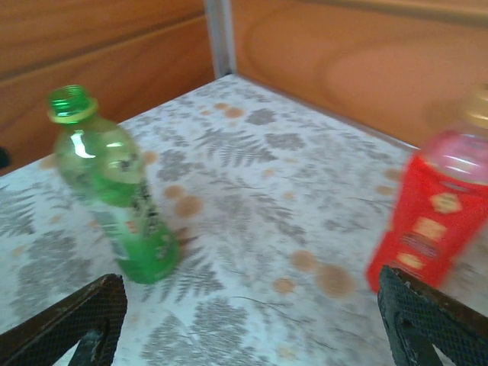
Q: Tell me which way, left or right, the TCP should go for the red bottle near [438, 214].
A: Right
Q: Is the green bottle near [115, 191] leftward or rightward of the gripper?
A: Left
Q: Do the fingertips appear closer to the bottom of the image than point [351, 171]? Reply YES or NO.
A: YES
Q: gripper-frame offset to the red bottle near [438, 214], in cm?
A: Right 13.6 cm, down 4.1 cm, forward 10.8 cm
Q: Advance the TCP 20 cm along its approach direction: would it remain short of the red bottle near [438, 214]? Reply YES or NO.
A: NO
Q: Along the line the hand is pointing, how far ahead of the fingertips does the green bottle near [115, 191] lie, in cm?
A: Approx. 13.9 cm
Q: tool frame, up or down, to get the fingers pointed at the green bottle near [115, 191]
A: Down
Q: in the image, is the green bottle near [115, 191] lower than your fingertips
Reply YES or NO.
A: NO
